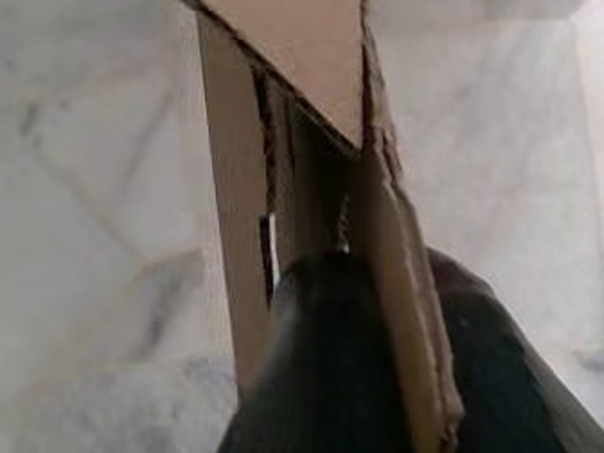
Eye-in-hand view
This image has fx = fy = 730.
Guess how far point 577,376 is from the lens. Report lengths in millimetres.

~666 millimeters

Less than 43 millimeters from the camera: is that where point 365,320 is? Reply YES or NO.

NO

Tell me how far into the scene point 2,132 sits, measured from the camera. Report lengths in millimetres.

~770 millimeters

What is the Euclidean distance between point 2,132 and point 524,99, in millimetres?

~542 millimeters

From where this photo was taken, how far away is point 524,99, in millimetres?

~718 millimeters

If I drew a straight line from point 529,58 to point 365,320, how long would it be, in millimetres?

~719 millimeters

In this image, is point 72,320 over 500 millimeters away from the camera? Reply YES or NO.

YES

